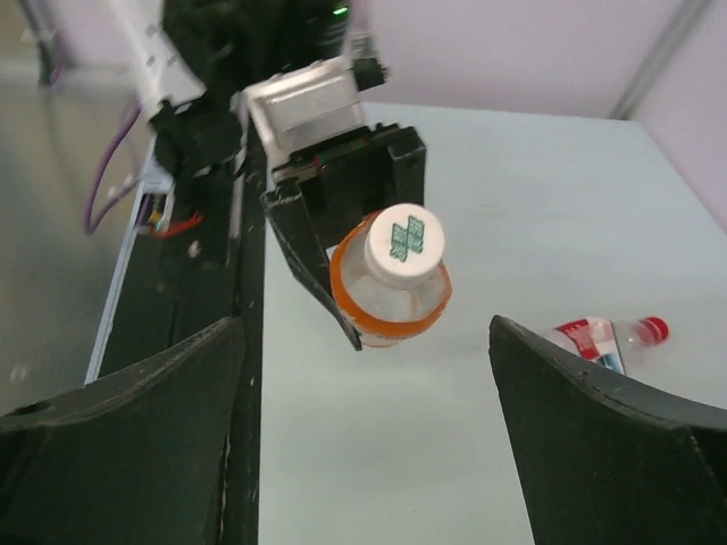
With +z pointing forward from the camera, does the white cap located at <404, 239> have the lesser z coordinate compared with the red cap located at <657, 326>? Return JSON. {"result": "yes"}
Would a line sliding down from the top of the photo reach the red cap located at <657, 326> before the white cap located at <404, 239>? Return JSON. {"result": "no"}
If a grayscale depth render shows close things white and distant things black, which would be whiter, the red cap located at <657, 326> or the white cap located at <404, 239>? Return JSON. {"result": "the white cap"}
Sorting the red cap located at <657, 326> and the white cap located at <404, 239> by pixel x in descending order, which comes first, the red cap located at <657, 326> or the white cap located at <404, 239>? Return JSON. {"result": "the red cap"}
If a tool must reach the white cap located at <404, 239> from the side facing the red cap located at <657, 326>, is that right or left, from the camera's view? Return JSON. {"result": "right"}
